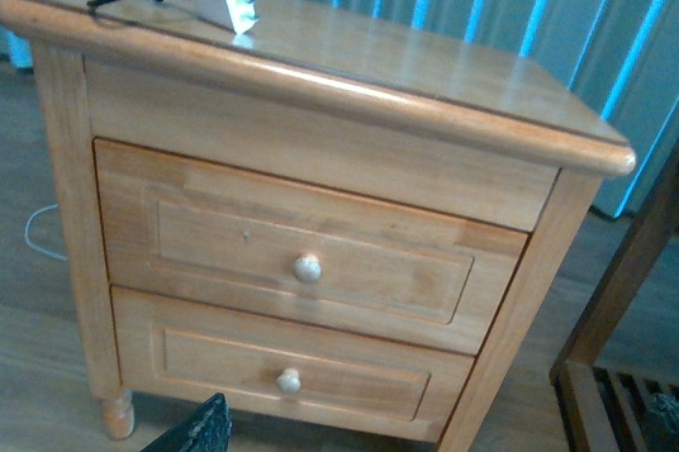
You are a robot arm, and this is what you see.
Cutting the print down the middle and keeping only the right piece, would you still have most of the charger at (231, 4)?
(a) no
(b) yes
(a) no
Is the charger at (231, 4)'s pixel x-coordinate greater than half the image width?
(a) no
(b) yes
(a) no
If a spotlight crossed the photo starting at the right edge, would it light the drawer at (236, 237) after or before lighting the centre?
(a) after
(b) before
(a) after
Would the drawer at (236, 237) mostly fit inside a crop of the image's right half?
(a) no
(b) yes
(a) no
